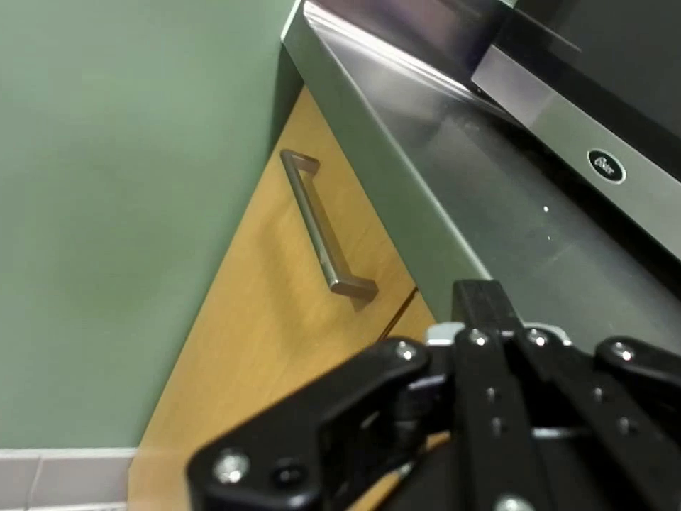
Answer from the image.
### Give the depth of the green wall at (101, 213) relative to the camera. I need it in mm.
I'd say 576 mm.

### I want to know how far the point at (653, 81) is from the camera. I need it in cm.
That's 37 cm.

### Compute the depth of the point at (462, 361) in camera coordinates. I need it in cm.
11 cm, roughly.

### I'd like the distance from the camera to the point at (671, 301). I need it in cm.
32 cm.

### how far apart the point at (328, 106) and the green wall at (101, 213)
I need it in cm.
That's roughly 31 cm.

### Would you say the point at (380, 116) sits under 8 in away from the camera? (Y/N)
N

